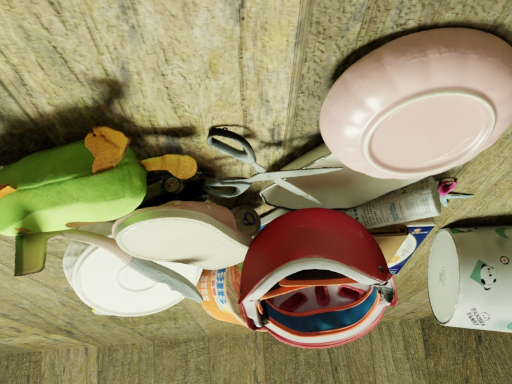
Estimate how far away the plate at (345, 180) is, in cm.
71.0
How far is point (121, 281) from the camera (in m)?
0.833
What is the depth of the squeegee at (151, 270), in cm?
72.0
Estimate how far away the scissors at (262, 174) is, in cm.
66.0
